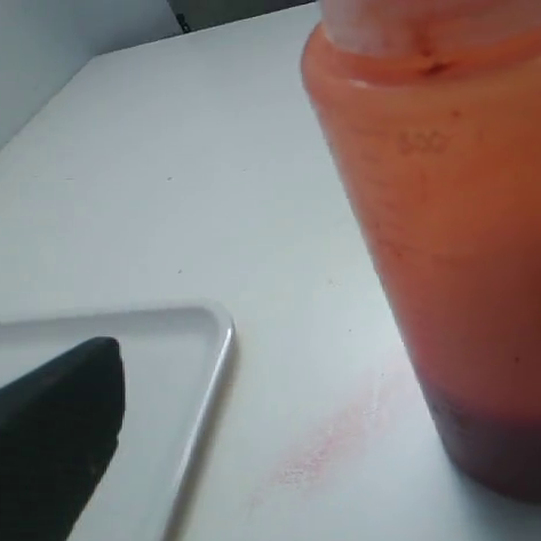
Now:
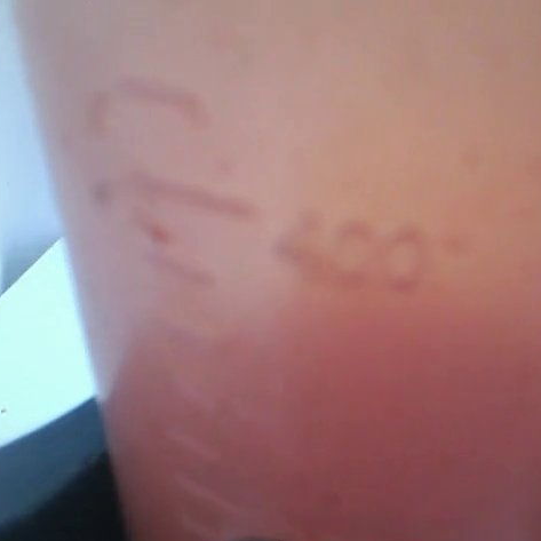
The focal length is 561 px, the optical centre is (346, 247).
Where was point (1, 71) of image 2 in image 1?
out of view
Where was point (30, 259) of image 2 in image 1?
out of view
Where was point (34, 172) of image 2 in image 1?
out of view
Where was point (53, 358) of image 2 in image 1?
out of view
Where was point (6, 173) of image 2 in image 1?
out of view
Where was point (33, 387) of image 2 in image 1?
out of view
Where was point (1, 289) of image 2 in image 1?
out of view
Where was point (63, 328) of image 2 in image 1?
out of view
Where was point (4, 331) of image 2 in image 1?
out of view
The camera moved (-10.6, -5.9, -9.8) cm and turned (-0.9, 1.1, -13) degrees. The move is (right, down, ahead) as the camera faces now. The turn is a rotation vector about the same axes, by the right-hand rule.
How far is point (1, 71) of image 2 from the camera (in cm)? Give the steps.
In image 1: out of view, so can't triangulate
Depth by eye ≈ 42.8 cm
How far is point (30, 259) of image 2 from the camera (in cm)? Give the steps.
In image 1: out of view, so can't triangulate
Depth by eye ≈ 48.9 cm
